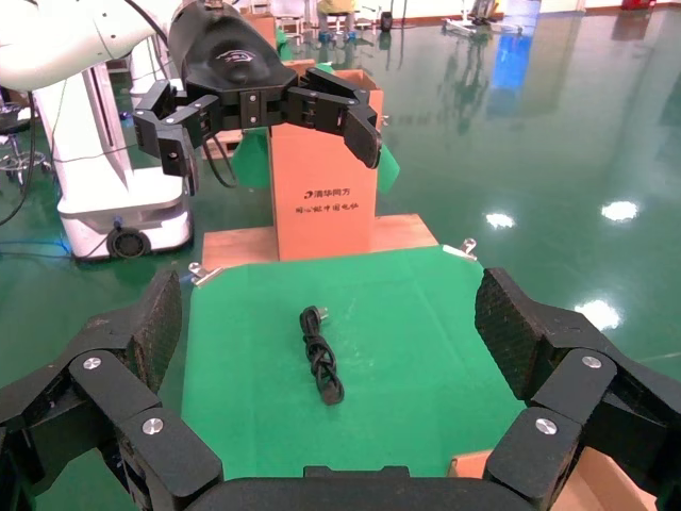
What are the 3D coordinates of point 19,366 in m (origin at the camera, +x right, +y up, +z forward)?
(-1.111, -0.385, 1.504)

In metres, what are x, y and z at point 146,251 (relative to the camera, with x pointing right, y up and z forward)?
(-0.898, 0.017, 2.072)

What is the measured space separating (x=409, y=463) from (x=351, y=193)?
1.24 meters

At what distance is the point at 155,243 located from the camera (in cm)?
206.6

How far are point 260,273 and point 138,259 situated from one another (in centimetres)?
133.8

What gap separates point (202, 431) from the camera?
63.4 centimetres

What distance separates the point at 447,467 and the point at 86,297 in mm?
1692

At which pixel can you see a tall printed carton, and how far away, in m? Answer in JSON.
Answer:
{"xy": [321, 196], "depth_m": 1.722}

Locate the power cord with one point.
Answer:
(319, 357)

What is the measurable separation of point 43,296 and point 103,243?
1.124ft

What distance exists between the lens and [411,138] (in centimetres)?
268.5

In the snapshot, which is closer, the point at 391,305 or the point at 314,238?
the point at 391,305

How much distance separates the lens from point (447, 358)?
0.77 metres

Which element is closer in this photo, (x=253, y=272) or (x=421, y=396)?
(x=421, y=396)

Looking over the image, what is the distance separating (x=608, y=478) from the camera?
1.857 feet

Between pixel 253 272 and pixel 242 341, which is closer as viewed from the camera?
pixel 242 341

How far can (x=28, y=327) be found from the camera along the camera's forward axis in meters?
1.66

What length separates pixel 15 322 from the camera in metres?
1.68

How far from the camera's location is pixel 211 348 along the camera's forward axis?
0.77 metres
